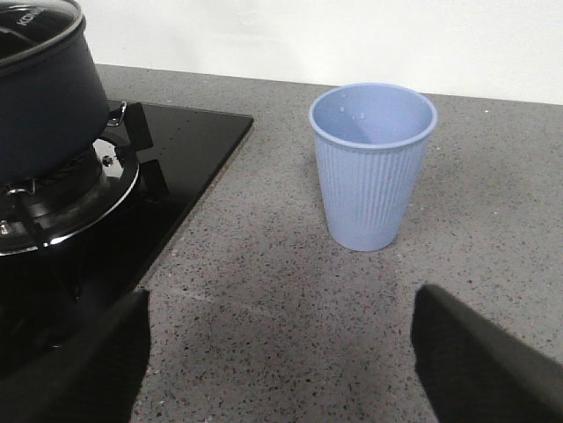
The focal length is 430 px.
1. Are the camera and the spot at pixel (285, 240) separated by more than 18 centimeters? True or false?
True
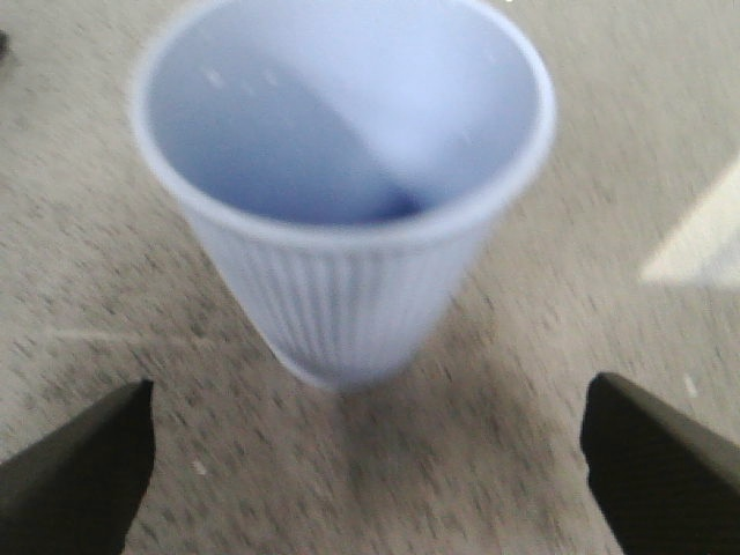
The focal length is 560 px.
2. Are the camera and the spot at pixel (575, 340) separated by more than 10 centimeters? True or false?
True
